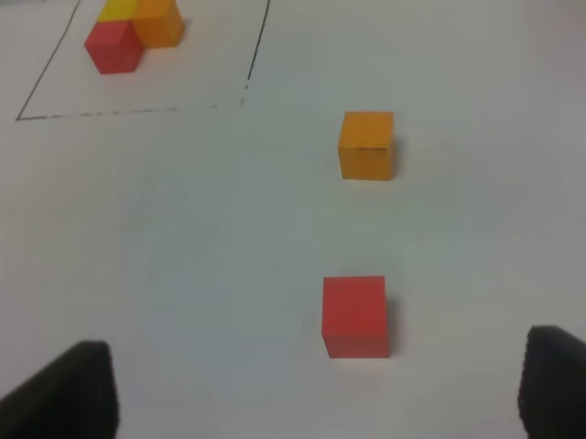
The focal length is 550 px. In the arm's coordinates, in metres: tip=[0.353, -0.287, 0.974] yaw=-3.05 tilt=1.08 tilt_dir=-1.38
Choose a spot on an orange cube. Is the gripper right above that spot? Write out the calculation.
Orange cube: pixel (366, 145)
Spot straight below the gripper: below the picture
Offset right in the picture ≈ 0.020 m
Offset up in the picture ≈ 0.268 m
Picture right, in the arm's axes = (cos(yaw), sin(yaw)) = (cos(-3.05), sin(-3.05)) = (-0.996, -0.091)
Picture up, in the arm's axes = (-sin(yaw), cos(yaw)) = (0.091, -0.996)
Move = offset right · picture right + offset up · picture up = 0.020 · (-0.996, -0.091) + 0.268 · (0.091, -0.996) = (0.004, -0.269) m
New position = tip + move = (0.353, -0.287) + (0.004, -0.269) = (0.357, -0.556) m
Length of the move = √(0.004² + (-0.269)²) = 0.269 m
Lined up (within 0.02 m)? 0.269 ≥ 0.02, so no
